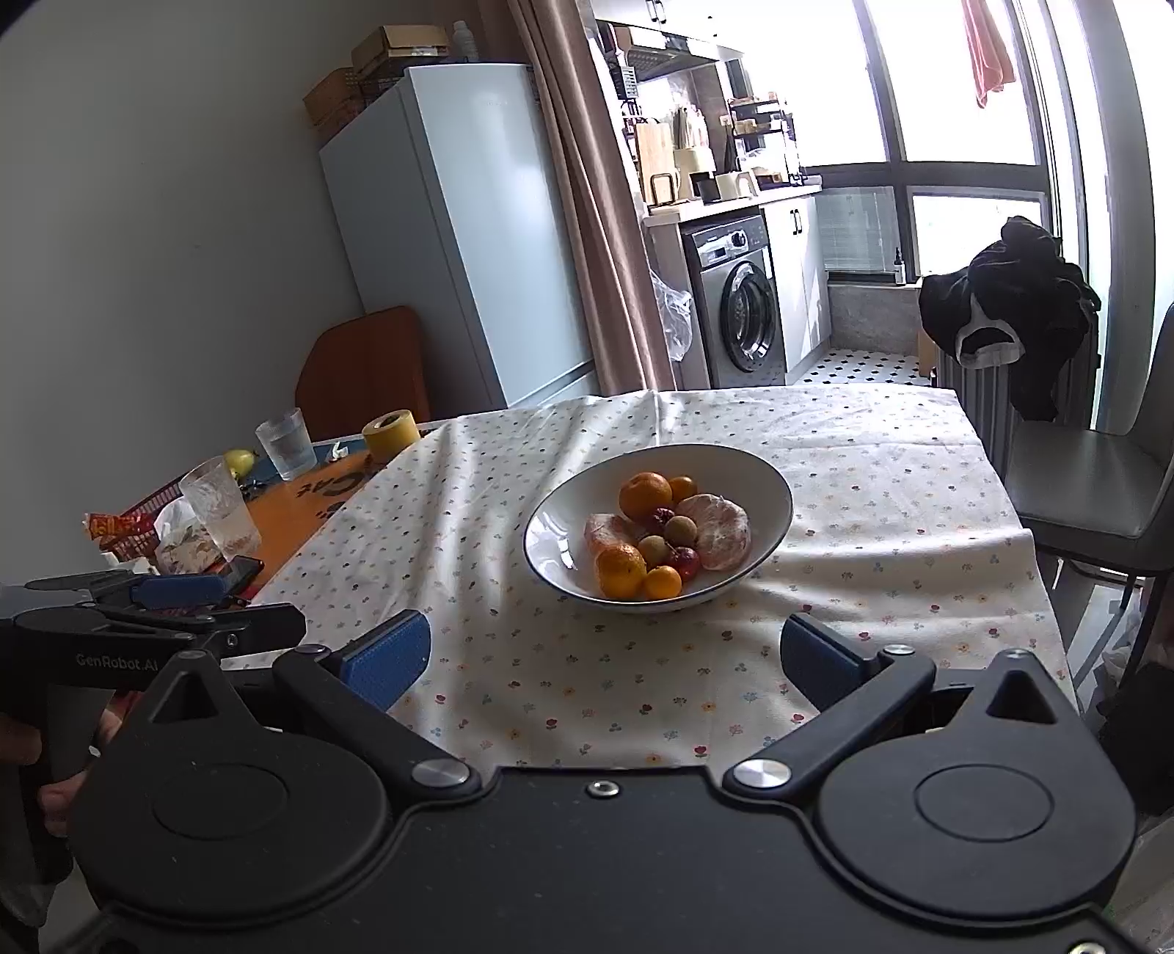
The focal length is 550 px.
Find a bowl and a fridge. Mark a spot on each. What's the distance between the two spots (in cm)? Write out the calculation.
Bowl: at (743, 478), depth: about 44.0 cm
Fridge: at (442, 187), depth: about 102.5 cm
Offset across the image: about 78.8 cm
Depth offset = 102.5 - 44.0 = 58.5 cm
Straight-line distance = sqrt(offset across the image^2 + depth offset^2) = sqrt(78.8^2 + 58.5^2) = 98.1 cm
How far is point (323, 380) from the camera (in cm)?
133.5
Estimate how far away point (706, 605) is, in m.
0.363
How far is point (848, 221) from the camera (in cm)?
247.8
